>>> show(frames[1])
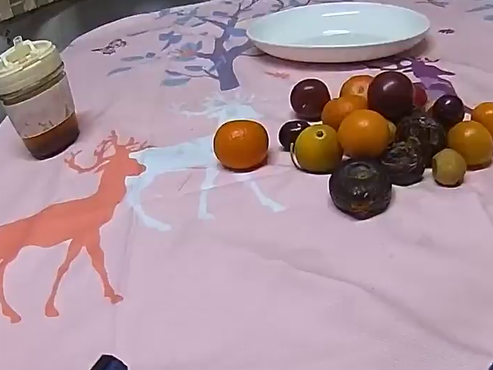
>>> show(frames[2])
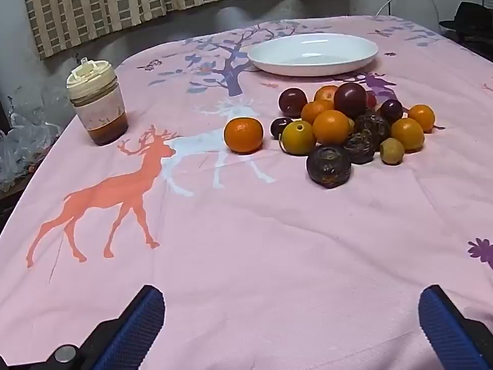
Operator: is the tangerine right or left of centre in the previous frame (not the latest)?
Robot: Right.
